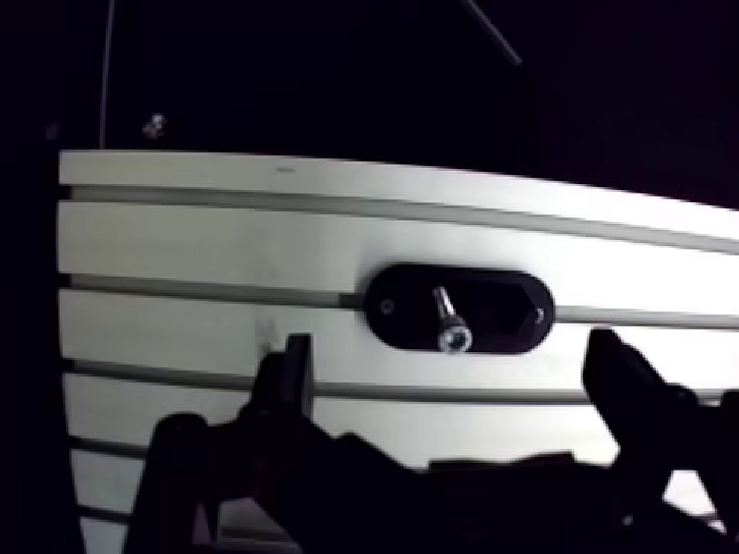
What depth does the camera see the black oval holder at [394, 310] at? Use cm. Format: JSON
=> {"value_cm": 29.2}
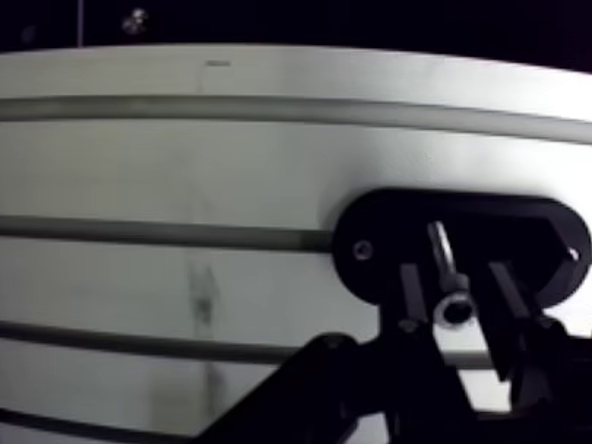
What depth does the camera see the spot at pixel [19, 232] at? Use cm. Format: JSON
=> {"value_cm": 22.8}
